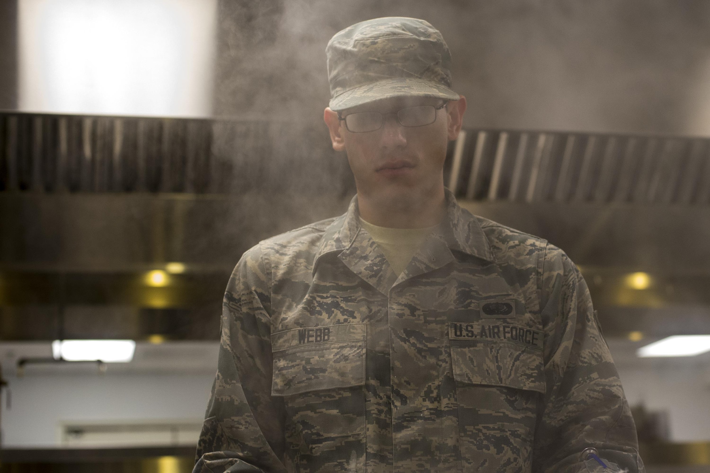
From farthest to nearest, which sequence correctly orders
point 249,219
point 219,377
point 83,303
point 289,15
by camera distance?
point 83,303
point 249,219
point 289,15
point 219,377

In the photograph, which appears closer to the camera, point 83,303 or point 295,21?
point 295,21

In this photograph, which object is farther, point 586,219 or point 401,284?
point 586,219

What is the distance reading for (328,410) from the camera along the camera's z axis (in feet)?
2.96

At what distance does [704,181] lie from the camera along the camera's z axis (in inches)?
84.1

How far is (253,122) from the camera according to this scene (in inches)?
59.0

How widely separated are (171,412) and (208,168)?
155 inches

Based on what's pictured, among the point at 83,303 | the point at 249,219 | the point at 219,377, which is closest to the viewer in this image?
the point at 219,377

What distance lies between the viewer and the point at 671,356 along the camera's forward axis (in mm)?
4547

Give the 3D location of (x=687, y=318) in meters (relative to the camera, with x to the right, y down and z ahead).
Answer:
(1.37, 0.34, 2.67)

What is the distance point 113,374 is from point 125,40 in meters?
4.60

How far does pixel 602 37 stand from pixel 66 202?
166 cm

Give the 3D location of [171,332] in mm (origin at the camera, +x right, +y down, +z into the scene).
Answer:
(-745, 390, 2627)

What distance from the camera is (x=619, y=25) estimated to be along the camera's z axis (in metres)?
1.40

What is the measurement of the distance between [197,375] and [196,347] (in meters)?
1.22

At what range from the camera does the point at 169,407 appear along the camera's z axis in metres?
5.34

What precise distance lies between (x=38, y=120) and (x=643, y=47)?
5.41 ft

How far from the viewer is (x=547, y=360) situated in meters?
0.95

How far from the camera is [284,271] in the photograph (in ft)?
3.32

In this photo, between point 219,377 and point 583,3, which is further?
point 583,3

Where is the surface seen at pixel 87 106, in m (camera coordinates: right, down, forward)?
(-0.60, -0.29, 1.46)

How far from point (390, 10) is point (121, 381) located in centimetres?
508

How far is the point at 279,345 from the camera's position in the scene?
955 mm
